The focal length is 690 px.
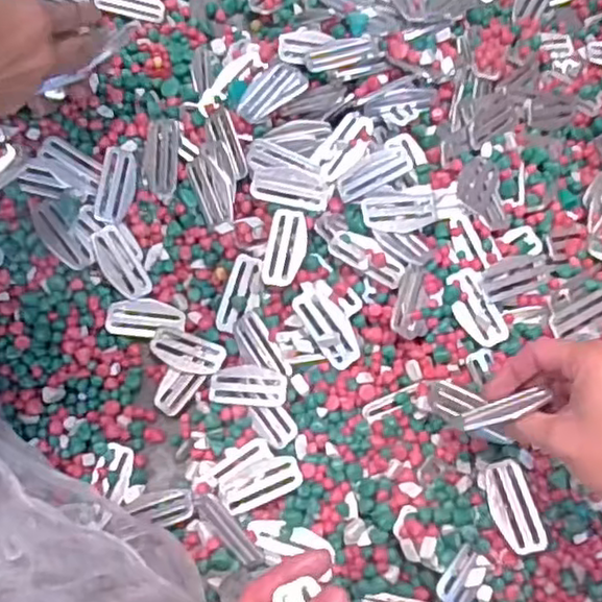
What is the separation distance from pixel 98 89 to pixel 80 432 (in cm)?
28.0

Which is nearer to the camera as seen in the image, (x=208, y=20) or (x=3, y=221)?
(x=3, y=221)

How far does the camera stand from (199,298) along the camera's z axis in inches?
21.53

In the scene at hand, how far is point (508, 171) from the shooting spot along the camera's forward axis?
0.55 metres

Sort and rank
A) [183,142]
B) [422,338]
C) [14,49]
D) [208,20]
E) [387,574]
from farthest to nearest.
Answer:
[208,20]
[183,142]
[422,338]
[387,574]
[14,49]

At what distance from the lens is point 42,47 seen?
15.64 inches

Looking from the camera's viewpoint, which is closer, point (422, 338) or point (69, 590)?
point (69, 590)

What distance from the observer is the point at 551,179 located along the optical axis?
1.803ft

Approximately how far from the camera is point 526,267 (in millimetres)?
529

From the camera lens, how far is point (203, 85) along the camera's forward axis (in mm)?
591

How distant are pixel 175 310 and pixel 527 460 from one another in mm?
283

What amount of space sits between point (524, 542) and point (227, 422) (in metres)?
0.22

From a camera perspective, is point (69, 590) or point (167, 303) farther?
point (167, 303)

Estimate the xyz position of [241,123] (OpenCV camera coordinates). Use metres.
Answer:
(-0.049, -0.146, 0.565)

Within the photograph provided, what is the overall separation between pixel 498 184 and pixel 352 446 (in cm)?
23.5

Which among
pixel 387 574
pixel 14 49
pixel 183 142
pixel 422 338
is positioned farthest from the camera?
pixel 183 142

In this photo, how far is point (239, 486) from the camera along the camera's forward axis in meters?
0.49

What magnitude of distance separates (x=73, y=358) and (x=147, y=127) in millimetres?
194

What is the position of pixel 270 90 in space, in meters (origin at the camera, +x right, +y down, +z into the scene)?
(-0.025, -0.174, 0.567)

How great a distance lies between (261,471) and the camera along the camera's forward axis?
1.610ft

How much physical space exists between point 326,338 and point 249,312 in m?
0.07

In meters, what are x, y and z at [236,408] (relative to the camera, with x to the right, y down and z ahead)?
(-0.047, 0.078, 0.505)

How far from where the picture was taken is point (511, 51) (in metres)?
0.60
